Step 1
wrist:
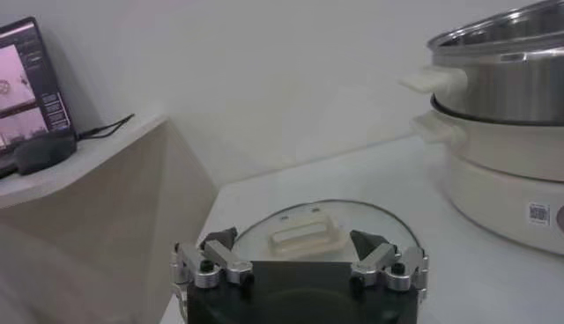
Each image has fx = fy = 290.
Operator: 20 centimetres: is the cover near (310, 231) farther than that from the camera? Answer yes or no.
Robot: Yes.
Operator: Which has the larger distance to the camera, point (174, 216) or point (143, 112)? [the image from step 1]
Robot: Point (174, 216).
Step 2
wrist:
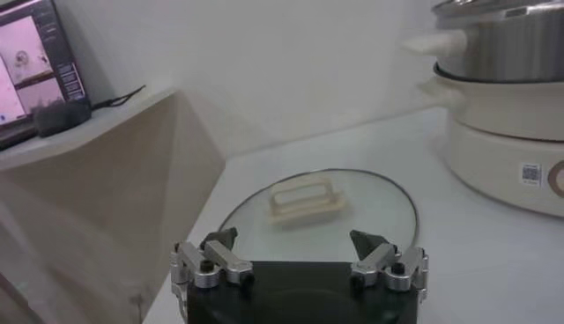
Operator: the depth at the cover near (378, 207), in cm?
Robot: 38.9 centimetres.
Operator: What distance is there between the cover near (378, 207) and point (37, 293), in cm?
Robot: 124.8 centimetres.
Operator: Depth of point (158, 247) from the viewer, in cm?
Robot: 89.8 centimetres.
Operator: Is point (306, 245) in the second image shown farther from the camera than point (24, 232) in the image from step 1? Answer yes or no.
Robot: No.
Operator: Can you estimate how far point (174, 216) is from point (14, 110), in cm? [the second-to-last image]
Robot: 41.6 centimetres.
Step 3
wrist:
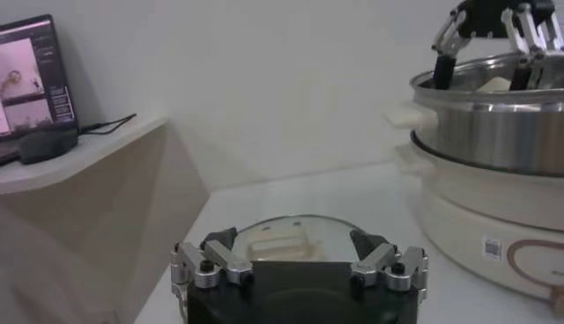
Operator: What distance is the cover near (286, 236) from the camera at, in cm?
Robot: 38.6 centimetres.
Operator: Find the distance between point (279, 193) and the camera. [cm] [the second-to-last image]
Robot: 38.7 centimetres.
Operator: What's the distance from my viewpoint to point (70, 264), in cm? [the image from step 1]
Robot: 84.6 centimetres.
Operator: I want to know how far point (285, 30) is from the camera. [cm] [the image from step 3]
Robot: 59.5 centimetres.
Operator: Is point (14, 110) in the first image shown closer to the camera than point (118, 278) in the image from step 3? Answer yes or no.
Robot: Yes.
